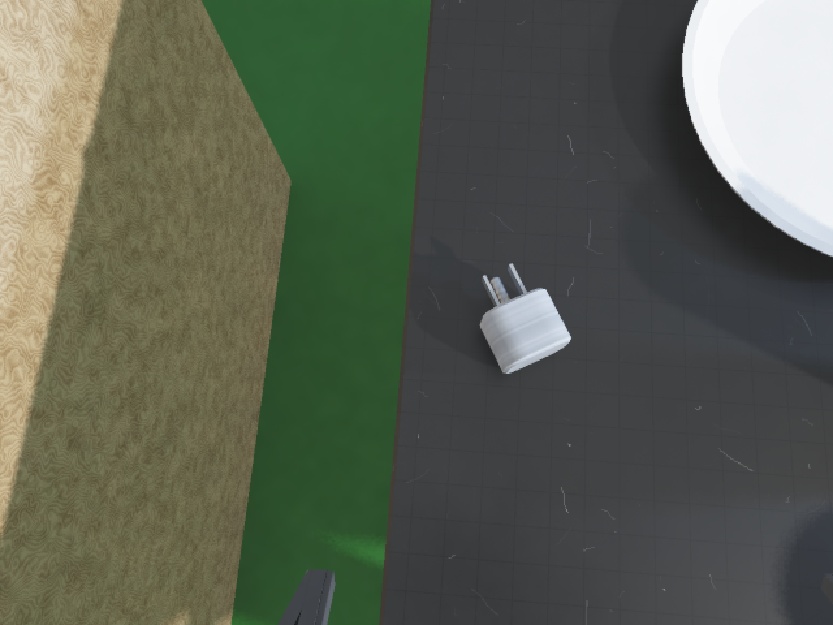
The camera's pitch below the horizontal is 76 degrees.
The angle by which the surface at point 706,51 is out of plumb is 54 degrees.
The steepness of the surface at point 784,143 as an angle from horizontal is 0 degrees.
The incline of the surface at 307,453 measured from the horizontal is 0 degrees.
